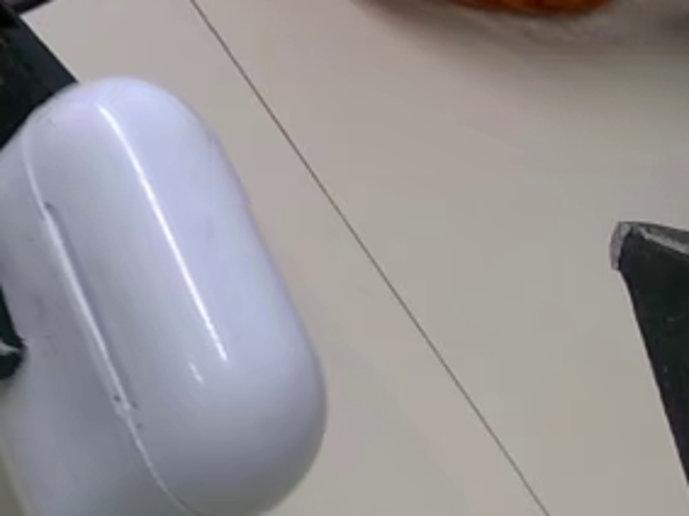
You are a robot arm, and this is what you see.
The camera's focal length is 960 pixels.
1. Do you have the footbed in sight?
no
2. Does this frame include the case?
yes
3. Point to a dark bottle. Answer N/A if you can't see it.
N/A
